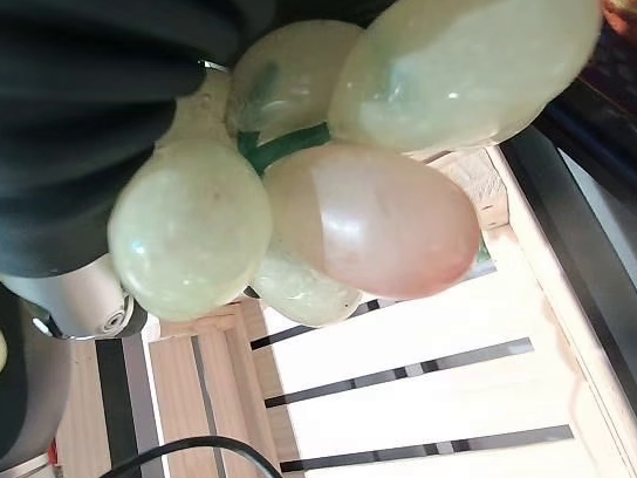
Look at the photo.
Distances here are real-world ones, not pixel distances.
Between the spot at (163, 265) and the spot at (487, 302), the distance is 38 centimetres.
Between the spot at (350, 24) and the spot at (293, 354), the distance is 45 centimetres.
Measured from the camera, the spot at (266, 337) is 48 centimetres away.
